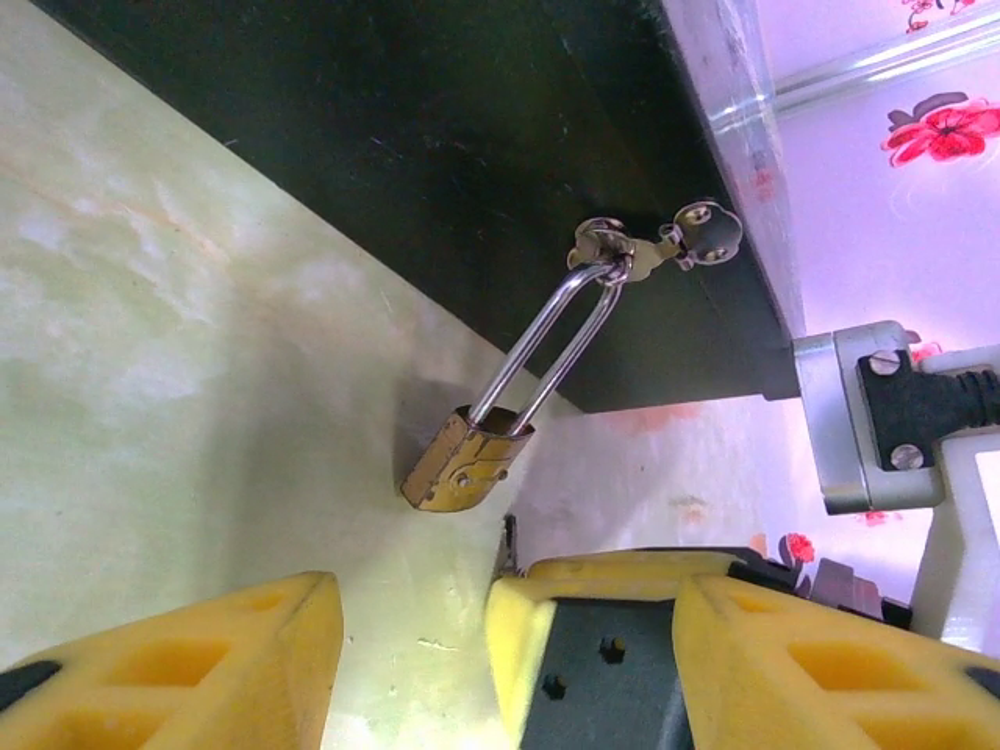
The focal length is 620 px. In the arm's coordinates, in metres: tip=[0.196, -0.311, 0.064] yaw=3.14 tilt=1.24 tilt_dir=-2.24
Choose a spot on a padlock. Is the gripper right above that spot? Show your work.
Padlock: pixel (471, 453)
Spot straight below the gripper: (279, 566)
Error right in the picture: about 0.033 m
Error up in the picture: about 0.027 m
Picture right, in the arm's axes = (cos(yaw), sin(yaw)) = (cos(3.14), sin(3.14)) = (-1.000, 0.002)
Picture up, in the arm's axes = (-sin(yaw), cos(yaw)) = (-0.002, -1.000)
Move = error right * picture right + error up * picture up = 0.033 * (-1.000, 0.002) + 0.027 * (-0.002, -1.000) = (-0.033, -0.027) m
New position = tip + move = (0.196, -0.311) + (-0.033, -0.027) = (0.163, -0.338) m
Distance to move = sqrt((-0.033)^2 + (-0.027)^2) = 0.043 m
Lined up (within 0.02 m)? 0.043 >= 0.02, so no
